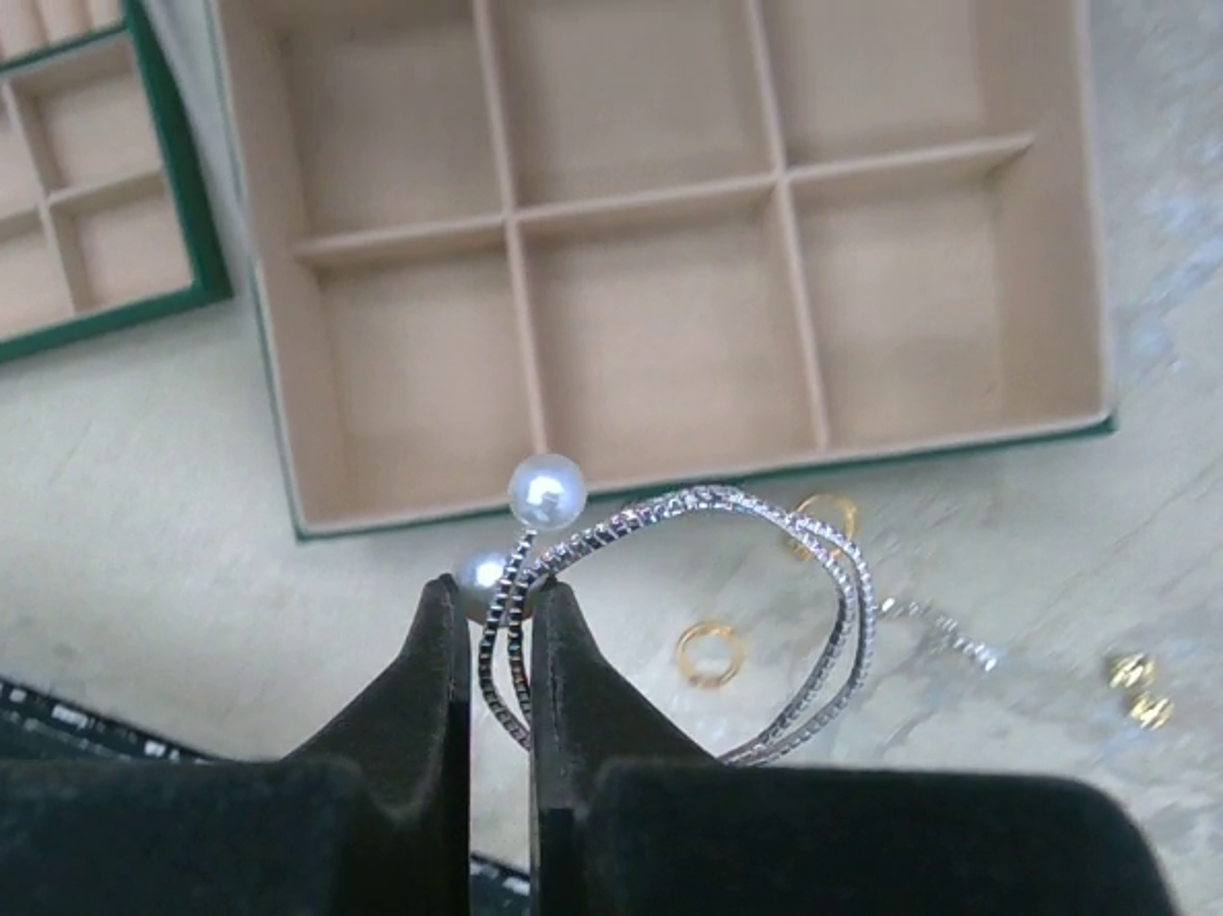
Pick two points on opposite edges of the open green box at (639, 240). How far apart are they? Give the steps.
True span ≈ 22.4 cm
Edges: (252, 269), (1092, 208)
Span in pixels = sqrt((1092 - 252)^2 + (269 - 208)^2) = 842 px
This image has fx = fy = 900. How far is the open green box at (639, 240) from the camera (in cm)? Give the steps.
Depth = focal length * true span / span in pixels = 900 * 22.4 / 842 = 23.9 cm
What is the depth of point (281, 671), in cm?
33.0
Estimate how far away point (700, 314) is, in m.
0.295
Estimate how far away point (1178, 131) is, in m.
0.278
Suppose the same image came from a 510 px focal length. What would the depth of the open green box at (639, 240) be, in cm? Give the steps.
Depth = focal length * true span / span in pixels = 510 * 22.4 / 842 = 13.6 cm
